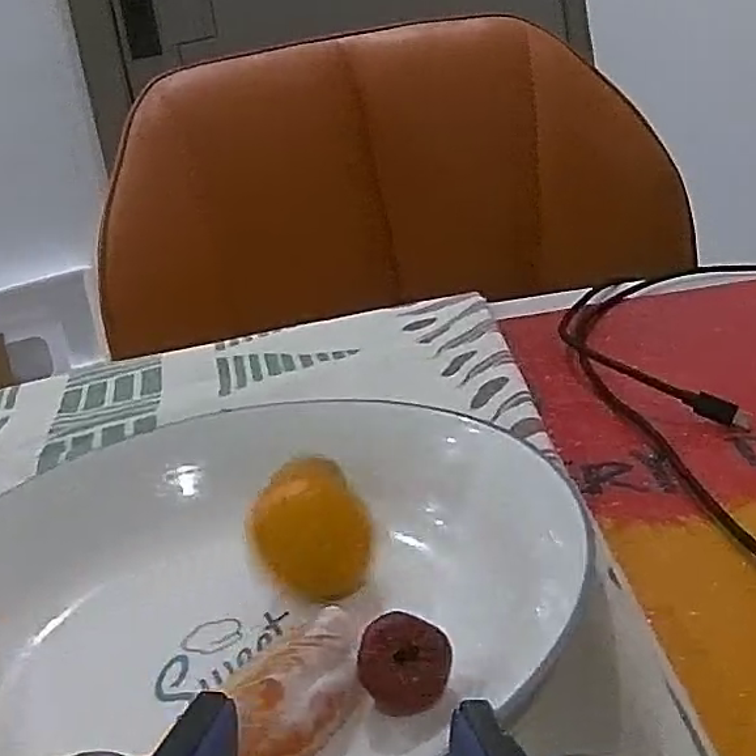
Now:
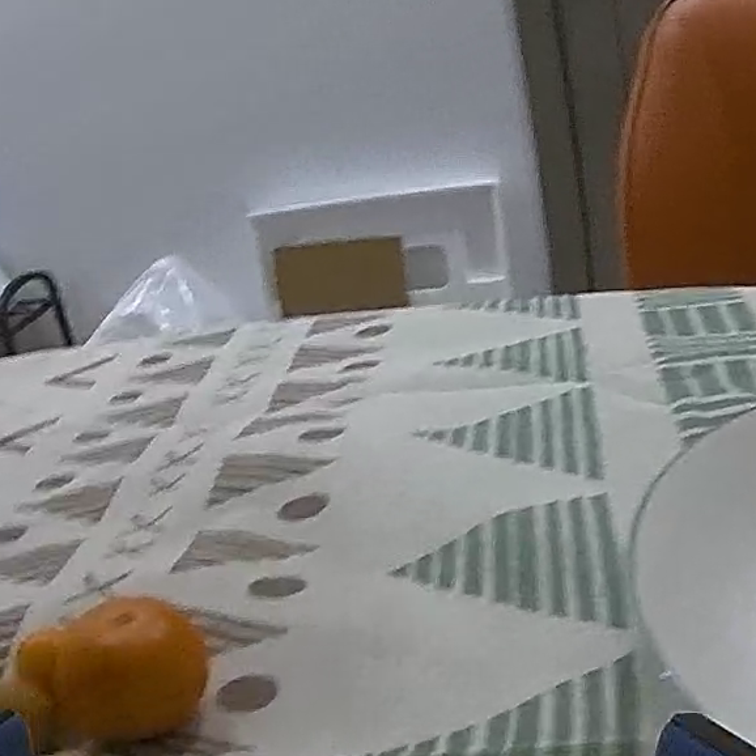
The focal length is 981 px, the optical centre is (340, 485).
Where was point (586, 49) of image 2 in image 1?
hidden
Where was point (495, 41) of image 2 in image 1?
[73, 129]
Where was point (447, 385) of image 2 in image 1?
out of view
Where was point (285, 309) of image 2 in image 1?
out of view
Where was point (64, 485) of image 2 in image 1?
out of view
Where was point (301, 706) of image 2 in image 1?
out of view
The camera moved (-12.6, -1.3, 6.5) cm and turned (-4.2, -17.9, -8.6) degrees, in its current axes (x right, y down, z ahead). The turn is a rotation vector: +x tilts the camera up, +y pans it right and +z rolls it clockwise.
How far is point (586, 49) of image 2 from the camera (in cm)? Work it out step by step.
Same point in image 1: hidden, so can't triangulate
Depth ≈ 151.1 cm
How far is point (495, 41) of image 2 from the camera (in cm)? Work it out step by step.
Same point in image 1: (73, 129)
Lens distortion: too large to triangulate
Depth ≈ 155.2 cm
